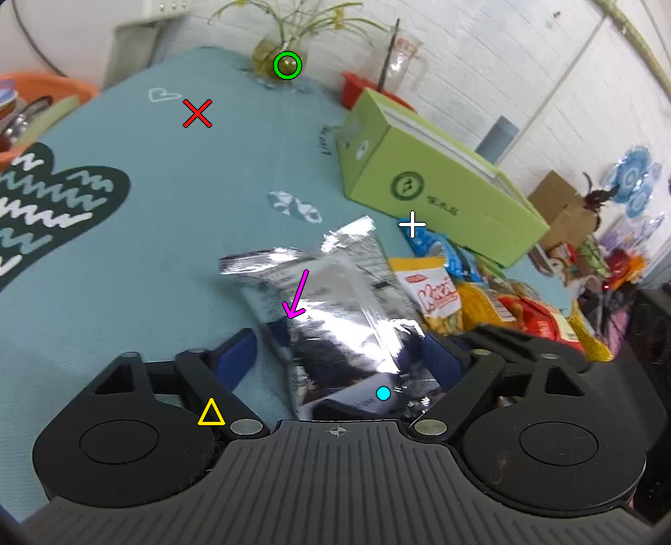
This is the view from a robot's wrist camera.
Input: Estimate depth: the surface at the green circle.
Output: 0.504 metres.
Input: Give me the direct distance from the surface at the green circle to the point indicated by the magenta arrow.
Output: 0.551 metres.
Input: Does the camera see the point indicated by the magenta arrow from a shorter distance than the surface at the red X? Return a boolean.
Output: True
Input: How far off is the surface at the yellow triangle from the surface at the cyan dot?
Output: 0.085 metres.
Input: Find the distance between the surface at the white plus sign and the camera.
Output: 0.328 metres.
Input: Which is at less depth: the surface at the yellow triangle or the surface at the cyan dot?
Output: The surface at the yellow triangle.
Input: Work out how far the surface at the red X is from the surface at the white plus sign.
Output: 0.275 metres.
